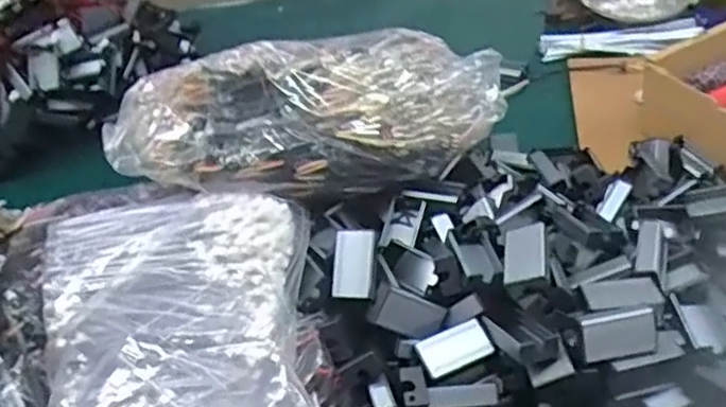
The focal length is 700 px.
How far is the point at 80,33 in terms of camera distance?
77.5cm

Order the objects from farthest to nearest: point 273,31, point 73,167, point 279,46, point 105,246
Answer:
point 273,31
point 73,167
point 279,46
point 105,246

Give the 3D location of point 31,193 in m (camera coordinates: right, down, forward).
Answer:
(-0.362, -0.011, 0.770)

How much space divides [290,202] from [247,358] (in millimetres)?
126

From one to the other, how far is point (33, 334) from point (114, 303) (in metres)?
0.073

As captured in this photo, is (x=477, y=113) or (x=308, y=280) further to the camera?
(x=477, y=113)

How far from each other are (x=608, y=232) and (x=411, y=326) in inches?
6.55

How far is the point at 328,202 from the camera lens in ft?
1.915

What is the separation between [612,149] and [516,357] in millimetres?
347

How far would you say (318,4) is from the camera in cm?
111.6

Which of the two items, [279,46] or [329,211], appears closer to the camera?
[329,211]

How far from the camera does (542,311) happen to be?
1.562 ft

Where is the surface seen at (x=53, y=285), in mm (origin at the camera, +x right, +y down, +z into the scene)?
(-241, 64, 549)

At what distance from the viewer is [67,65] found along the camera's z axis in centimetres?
74.9

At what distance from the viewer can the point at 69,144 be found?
79.0 centimetres

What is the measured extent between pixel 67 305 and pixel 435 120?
320 millimetres

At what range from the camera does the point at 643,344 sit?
1.528 feet

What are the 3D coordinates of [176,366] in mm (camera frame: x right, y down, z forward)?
(-122, 106, 460)

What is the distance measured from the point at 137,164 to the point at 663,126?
492mm

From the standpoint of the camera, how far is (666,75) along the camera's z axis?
2.173 ft

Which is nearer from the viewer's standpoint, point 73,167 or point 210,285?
point 210,285

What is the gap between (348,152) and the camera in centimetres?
54.9

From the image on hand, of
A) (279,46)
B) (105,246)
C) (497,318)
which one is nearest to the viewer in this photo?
(497,318)
